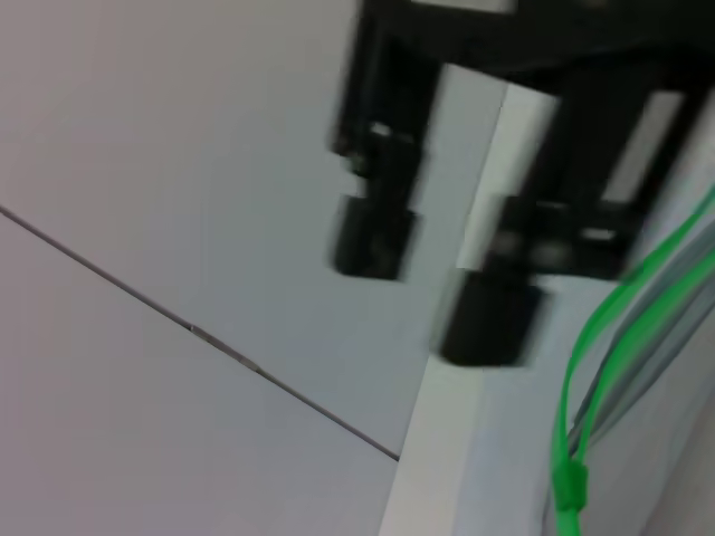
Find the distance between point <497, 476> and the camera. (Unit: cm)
38.2cm
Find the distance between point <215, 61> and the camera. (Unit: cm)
44.6cm
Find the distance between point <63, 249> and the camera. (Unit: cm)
35.8cm
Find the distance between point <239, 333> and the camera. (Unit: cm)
41.2cm
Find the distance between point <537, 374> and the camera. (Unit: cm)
40.2cm
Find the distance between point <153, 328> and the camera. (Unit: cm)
37.9cm
